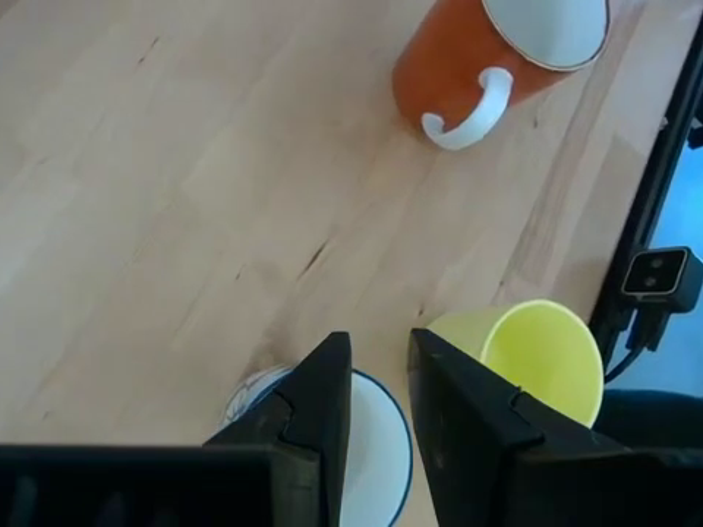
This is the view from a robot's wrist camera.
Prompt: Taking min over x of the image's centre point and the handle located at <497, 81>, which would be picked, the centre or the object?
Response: the centre

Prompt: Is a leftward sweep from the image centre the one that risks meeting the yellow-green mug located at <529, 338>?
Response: no

